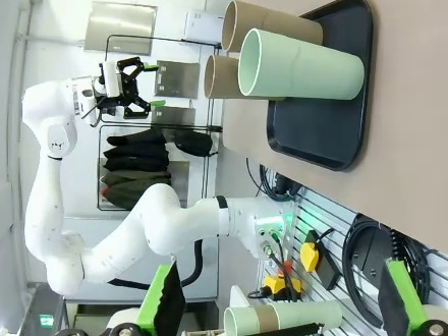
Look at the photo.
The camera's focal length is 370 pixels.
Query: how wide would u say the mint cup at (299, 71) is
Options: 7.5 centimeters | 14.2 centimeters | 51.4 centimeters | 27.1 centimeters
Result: 7.5 centimeters
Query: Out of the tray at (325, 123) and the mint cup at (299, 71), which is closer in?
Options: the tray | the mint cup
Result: the mint cup
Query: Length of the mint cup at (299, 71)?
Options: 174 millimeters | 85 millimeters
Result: 174 millimeters
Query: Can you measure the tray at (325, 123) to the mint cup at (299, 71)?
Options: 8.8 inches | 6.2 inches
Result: 6.2 inches
